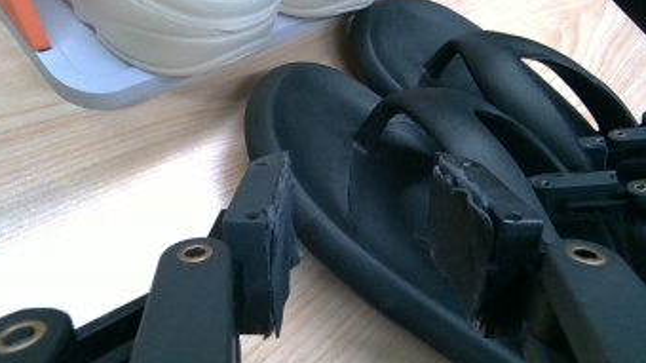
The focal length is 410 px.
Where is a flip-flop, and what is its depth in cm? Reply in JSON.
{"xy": [361, 173], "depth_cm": 20.1}
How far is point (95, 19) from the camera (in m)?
0.177
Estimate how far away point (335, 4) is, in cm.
22.6
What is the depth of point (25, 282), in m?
0.146
